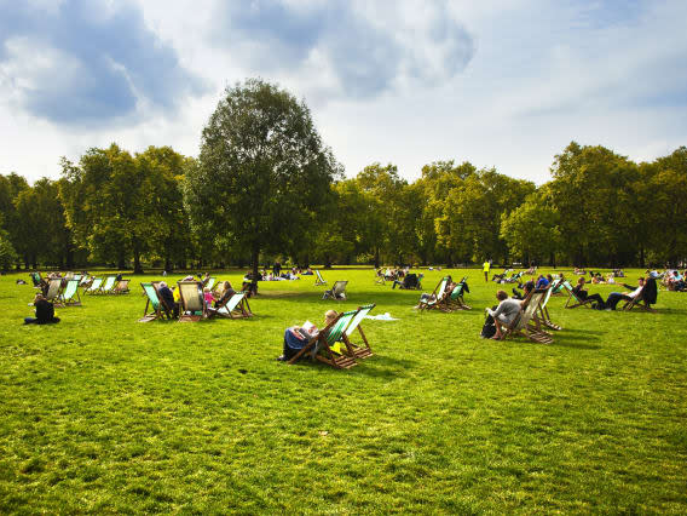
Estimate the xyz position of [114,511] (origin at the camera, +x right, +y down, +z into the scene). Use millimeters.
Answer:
(-1926, 2127, 3384)

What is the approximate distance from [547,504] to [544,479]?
43 cm

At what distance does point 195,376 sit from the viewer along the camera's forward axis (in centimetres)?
713

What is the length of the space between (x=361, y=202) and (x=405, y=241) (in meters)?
11.0

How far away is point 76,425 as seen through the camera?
496 cm

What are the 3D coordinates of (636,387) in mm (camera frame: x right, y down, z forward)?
(4741, 2087, 6863)

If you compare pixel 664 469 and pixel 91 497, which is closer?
pixel 91 497

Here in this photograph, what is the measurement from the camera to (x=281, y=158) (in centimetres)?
2504

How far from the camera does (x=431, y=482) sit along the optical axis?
3.91 meters

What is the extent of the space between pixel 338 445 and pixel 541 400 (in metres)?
3.38

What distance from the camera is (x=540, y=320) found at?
13077 mm

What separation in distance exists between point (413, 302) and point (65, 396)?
1542cm

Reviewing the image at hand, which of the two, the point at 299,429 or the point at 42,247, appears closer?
the point at 299,429

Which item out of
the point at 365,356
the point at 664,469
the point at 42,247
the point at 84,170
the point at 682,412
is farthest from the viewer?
the point at 42,247

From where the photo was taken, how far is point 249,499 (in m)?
3.58

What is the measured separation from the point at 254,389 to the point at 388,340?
4.75 metres

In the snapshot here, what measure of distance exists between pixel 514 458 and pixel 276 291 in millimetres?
23072

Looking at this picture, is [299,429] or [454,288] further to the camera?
[454,288]

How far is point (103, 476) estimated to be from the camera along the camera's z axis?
3.88 metres

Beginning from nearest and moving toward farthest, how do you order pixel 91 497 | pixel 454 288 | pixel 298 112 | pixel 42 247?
pixel 91 497
pixel 454 288
pixel 298 112
pixel 42 247

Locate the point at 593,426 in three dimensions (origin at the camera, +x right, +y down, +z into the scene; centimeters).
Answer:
(310, 210, 524)

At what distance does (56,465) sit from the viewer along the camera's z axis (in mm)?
4034

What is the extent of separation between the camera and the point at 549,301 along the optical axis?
64.0 ft
